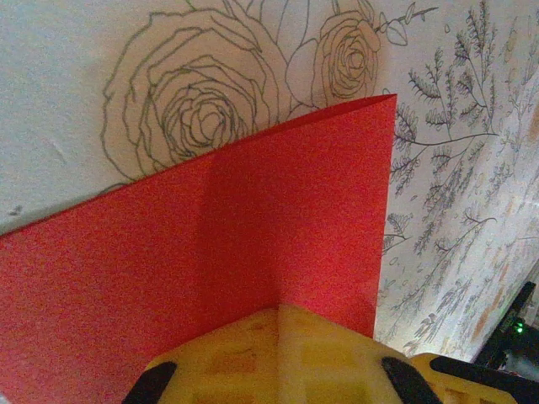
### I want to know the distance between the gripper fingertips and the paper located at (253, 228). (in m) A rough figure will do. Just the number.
0.04

